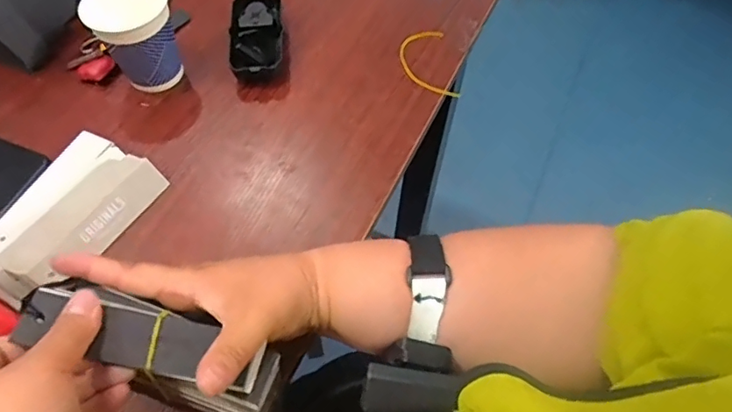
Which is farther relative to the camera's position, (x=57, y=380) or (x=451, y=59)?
(x=451, y=59)

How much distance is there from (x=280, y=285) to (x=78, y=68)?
36.0 centimetres

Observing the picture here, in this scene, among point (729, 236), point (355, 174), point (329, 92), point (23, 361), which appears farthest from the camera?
point (329, 92)

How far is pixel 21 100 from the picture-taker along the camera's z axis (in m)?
0.520

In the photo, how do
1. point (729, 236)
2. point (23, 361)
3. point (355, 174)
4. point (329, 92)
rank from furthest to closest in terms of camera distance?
1. point (329, 92)
2. point (355, 174)
3. point (729, 236)
4. point (23, 361)

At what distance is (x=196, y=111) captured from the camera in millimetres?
514

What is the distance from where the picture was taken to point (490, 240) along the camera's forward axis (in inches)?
13.77

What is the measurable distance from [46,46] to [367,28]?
333 millimetres

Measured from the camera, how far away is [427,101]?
52.1cm

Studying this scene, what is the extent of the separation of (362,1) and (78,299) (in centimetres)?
43.0

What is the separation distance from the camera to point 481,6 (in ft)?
1.939

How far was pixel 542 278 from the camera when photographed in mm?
326

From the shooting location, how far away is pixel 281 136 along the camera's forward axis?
1.633 ft

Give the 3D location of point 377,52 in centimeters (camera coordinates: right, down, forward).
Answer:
(1.2, -16.1, 55.1)

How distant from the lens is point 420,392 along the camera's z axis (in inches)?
12.68

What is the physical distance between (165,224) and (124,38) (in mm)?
168

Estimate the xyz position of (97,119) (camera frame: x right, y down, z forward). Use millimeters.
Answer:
(-257, -83, 508)

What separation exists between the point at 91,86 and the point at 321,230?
0.939ft

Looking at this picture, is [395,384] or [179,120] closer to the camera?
[395,384]

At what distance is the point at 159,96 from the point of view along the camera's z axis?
52.9 cm

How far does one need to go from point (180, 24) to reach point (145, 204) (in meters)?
0.230

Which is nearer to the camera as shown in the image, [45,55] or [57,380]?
[57,380]

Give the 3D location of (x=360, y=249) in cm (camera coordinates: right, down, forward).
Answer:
(-0.4, 3.0, 35.9)
